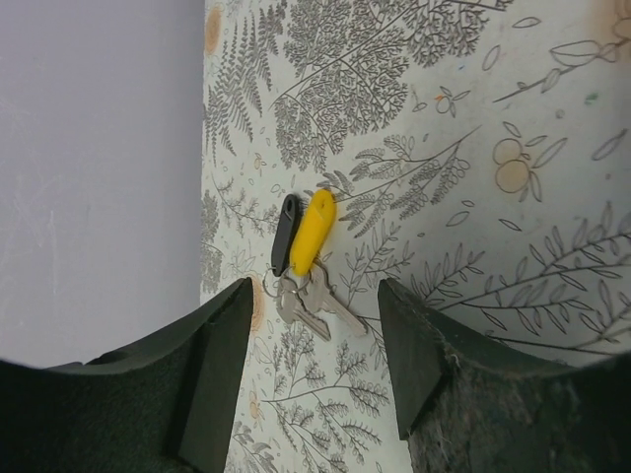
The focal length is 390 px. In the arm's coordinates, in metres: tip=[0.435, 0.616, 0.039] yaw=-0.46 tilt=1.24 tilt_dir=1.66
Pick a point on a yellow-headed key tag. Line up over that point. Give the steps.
Yellow-headed key tag: at (314, 232)
Spot straight below the gripper: (367, 287)
Gap right in the picture ≈ -0.034 m
Gap up in the picture ≈ 0.026 m
Picture right, in the arm's axes = (cos(yaw), sin(yaw)) = (cos(-0.46), sin(-0.46)) = (0.896, -0.444)
Picture up, in the arm's axes = (-sin(yaw), cos(yaw)) = (0.444, 0.896)
Move = gap right × picture right + gap up × picture up = -0.034 × (0.896, -0.444) + 0.026 × (0.444, 0.896) = (-0.019, 0.038) m
New position = tip + move = (0.435, 0.616) + (-0.019, 0.038) = (0.416, 0.654) m
Length of the move = √((-0.019)² + 0.038²) = 0.042 m
Lined up to begin with (within 0.02 m)? 0.042 ≥ 0.02, so no
